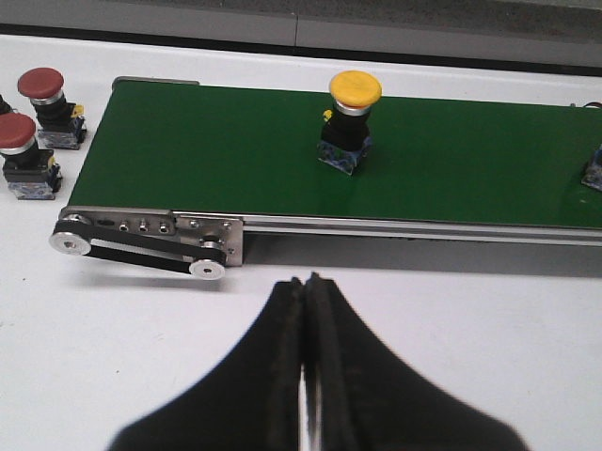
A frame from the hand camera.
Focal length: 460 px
From the camera's viewpoint, the closer of the yellow button at (356, 88) and the red button at (42, 82) is the yellow button.
The direct distance between the red button at (42, 82) and the yellow button at (356, 88) works out to 280 mm.
The real width of the yellow button at (356, 88) is roughly 36 mm.
